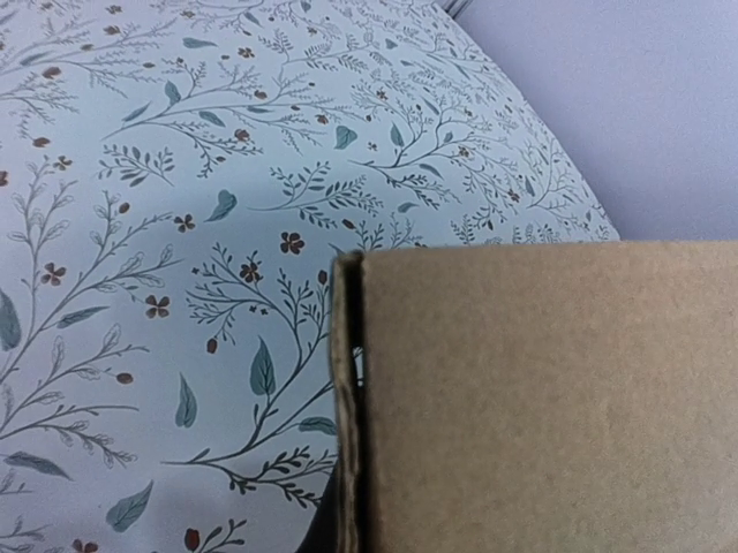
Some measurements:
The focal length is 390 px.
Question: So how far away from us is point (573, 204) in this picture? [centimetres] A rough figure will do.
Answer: 50 centimetres

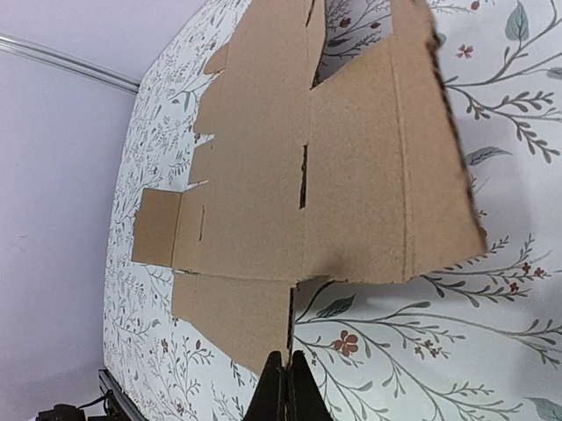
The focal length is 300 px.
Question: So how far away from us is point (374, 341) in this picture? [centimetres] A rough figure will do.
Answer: 14 centimetres

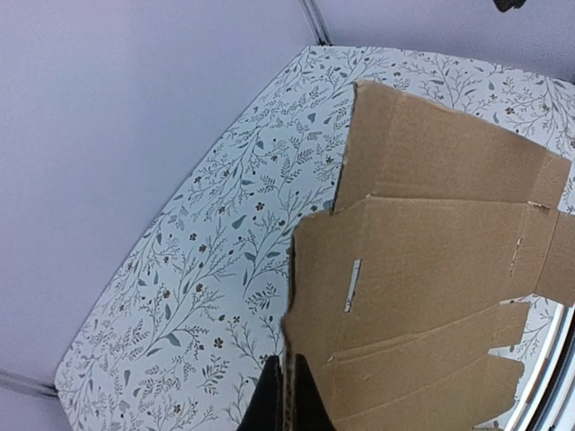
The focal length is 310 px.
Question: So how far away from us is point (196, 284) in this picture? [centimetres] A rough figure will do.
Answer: 49 centimetres

